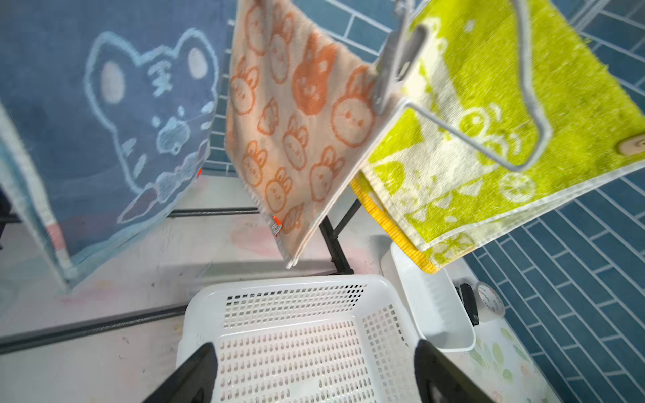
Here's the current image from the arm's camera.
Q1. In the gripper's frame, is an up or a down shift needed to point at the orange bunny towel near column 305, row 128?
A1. Up.

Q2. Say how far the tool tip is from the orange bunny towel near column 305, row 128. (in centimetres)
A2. 22.2 cm.

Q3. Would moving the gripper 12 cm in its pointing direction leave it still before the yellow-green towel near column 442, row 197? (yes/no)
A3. Yes.

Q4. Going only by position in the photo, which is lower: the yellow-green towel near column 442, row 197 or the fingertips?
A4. The fingertips.

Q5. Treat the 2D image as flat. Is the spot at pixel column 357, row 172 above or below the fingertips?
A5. Above.

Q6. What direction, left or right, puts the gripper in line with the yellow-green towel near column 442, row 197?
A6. Right.

